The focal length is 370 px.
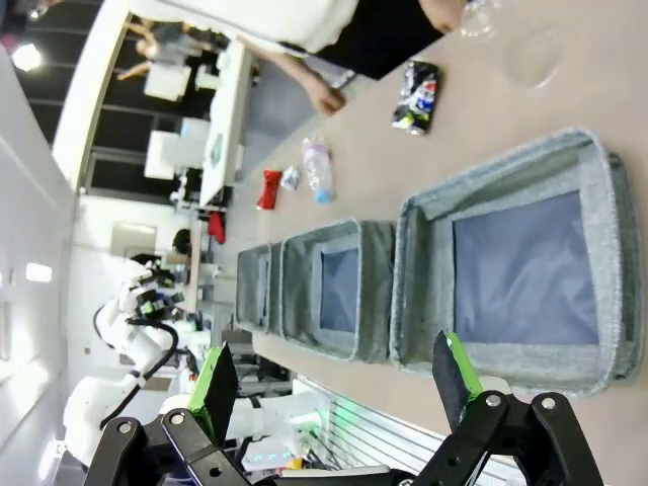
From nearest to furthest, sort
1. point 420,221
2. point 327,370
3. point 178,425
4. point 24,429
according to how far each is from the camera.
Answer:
point 178,425 → point 420,221 → point 327,370 → point 24,429

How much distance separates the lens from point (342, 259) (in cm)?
71.3

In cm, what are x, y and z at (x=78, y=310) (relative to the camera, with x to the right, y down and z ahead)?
(-372.2, 90.0, 477.1)

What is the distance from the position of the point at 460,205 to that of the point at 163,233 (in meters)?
5.938

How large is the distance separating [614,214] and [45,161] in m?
4.724

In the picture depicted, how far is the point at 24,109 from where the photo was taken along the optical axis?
94.28 inches

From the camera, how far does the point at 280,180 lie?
1085 millimetres

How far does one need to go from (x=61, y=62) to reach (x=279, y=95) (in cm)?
392.8

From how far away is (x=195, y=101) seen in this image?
5.491 m

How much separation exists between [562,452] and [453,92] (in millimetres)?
523

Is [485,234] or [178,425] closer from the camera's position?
[178,425]

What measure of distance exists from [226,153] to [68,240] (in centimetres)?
441.5

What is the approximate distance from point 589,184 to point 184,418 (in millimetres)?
326

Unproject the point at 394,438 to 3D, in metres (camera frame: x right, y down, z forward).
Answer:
(0.158, 0.407, 0.725)

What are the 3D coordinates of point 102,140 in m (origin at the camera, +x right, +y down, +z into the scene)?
(-3.597, -1.830, 5.161)

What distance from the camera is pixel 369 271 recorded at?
1.758ft

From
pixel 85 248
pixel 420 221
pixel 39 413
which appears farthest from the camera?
pixel 85 248

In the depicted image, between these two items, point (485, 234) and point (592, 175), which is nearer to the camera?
point (592, 175)

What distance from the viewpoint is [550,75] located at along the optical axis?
1.123ft

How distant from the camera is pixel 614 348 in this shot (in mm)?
207

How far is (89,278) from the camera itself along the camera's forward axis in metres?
4.963

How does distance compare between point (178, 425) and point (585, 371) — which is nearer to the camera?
point (178, 425)

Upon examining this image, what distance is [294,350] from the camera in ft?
2.903
